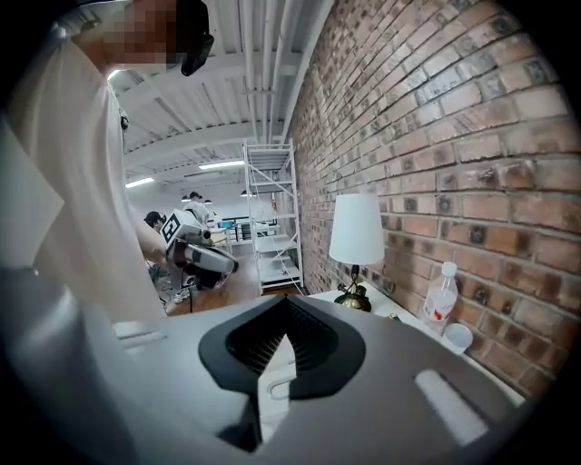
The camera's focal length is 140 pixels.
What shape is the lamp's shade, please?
A slightly tapered cylinder
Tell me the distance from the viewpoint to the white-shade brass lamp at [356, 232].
approx. 313 mm
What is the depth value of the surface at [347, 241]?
approx. 329 mm
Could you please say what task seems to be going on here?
A person seems to be holding a gripper device, but the exact task isn't clear.
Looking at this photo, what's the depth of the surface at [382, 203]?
approx. 452 mm
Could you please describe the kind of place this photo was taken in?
It is an indoor workspace with a brick wall, a white ceiling with exposed pipes, and a tall white metal rack.
